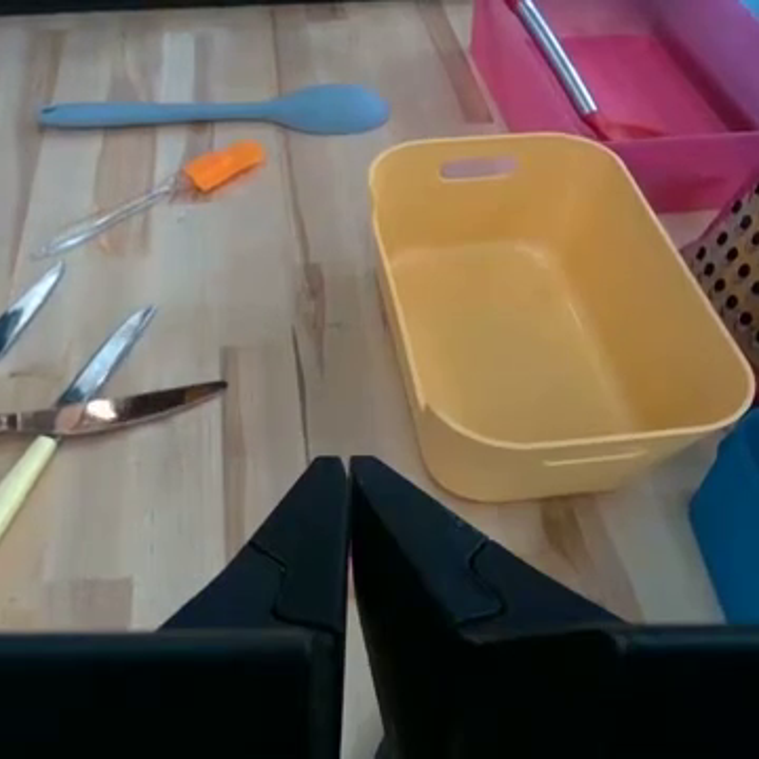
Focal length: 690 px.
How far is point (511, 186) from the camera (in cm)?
42.4
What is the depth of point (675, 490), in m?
0.349
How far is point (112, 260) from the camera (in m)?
0.444
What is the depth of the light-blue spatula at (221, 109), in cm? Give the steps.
Real size ≈ 27.2 cm
Edges: (41, 109), (388, 109)
Size in pixels = 388 - 41 = 347 px
Depth = focal length × real size / size in pixels = 690 × 27.2 / 347 = 54.1 cm
